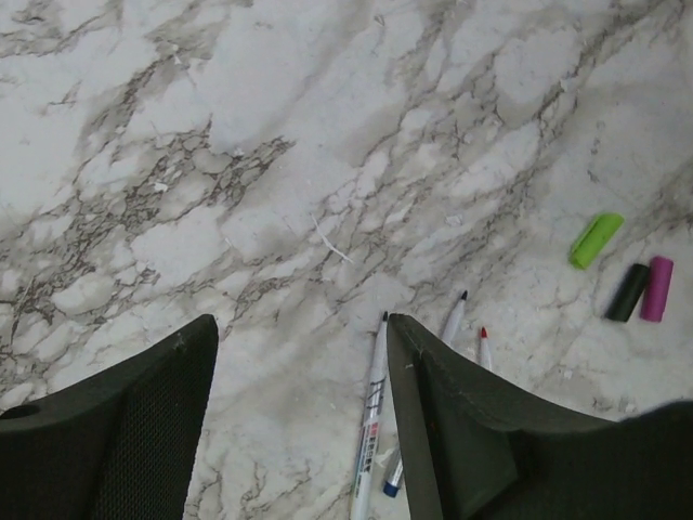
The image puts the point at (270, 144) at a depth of 30.6 cm.
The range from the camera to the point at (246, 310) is 29.5 cm.
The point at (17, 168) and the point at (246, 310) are 17.5 cm apart.
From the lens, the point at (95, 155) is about 29.7 cm away.
